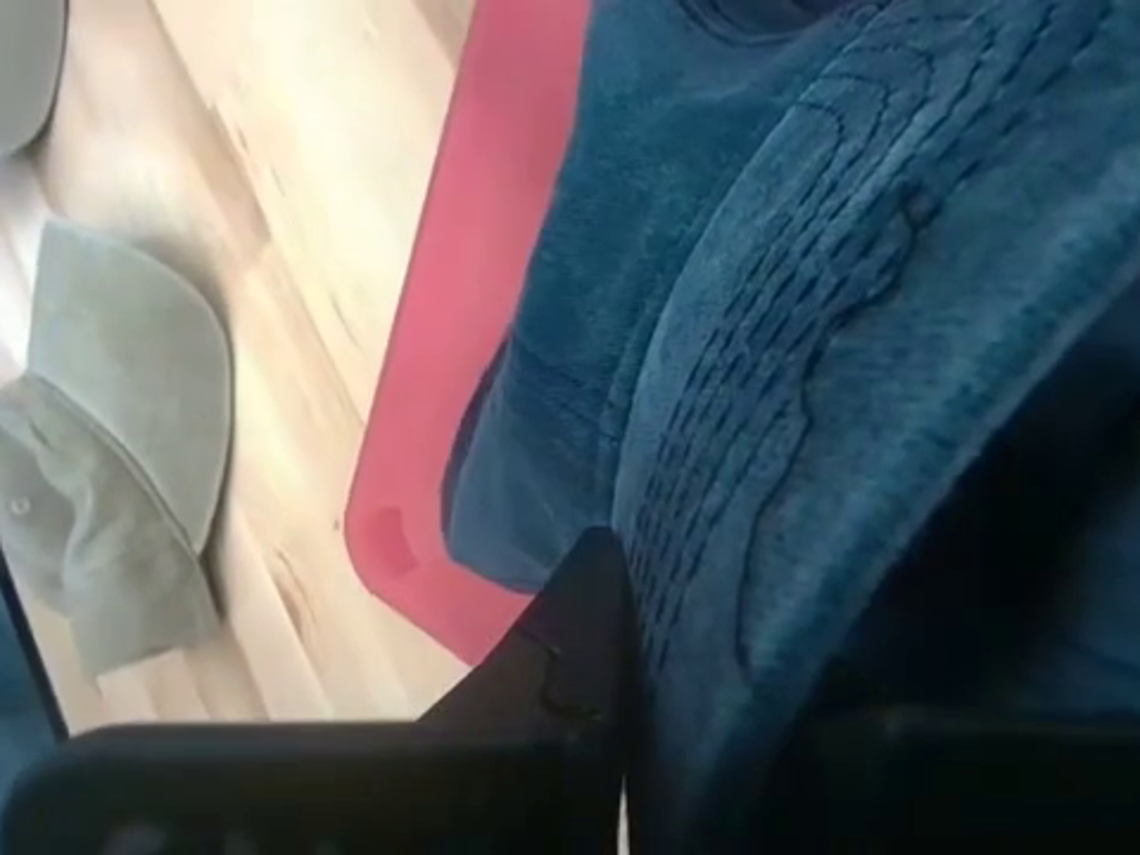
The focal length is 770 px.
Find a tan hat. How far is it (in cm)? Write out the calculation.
Pixel: (105, 428)
Opposite edges: (89, 668), (118, 243)
Apparent size = sqrt((118 - 89)^2 + (668 - 243)^2) = 426 px
Real size ≈ 18.9 cm
Distance from the camera = focal length * real size / apparent size = 770 * 18.9 / 426 = 34.2 cm
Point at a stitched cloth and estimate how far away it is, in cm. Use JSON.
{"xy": [882, 181], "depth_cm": 7.3}
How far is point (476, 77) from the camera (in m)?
0.264
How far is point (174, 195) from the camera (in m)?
0.362
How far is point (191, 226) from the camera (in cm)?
35.8
